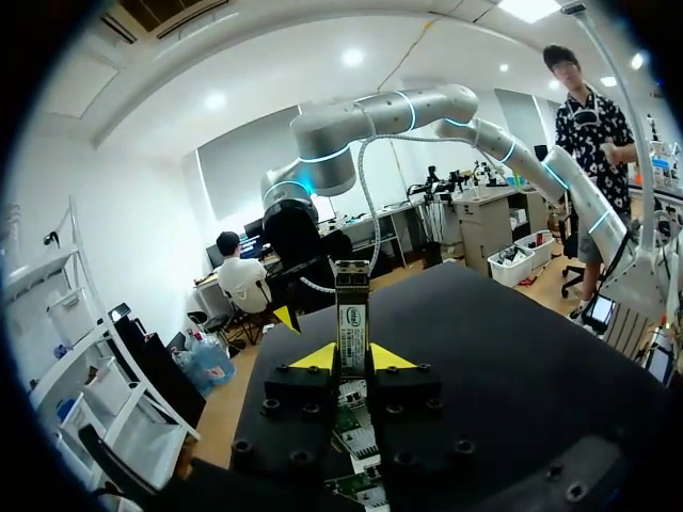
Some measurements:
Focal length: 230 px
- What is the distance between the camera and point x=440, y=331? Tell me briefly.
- The distance between the lens and point x=440, y=331 is 44.0 centimetres.
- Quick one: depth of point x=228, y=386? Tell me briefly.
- The z-distance from the camera to point x=228, y=386 is 148.1 centimetres.
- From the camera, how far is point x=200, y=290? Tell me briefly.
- The z-distance from the camera to point x=200, y=290 is 235.7 centimetres.
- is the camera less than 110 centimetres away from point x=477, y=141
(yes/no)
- Yes.
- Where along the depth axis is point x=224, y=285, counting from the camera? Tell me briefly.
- From where the picture was taken, point x=224, y=285 is about 191.4 centimetres away.
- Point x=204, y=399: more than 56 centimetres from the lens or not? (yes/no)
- Yes.
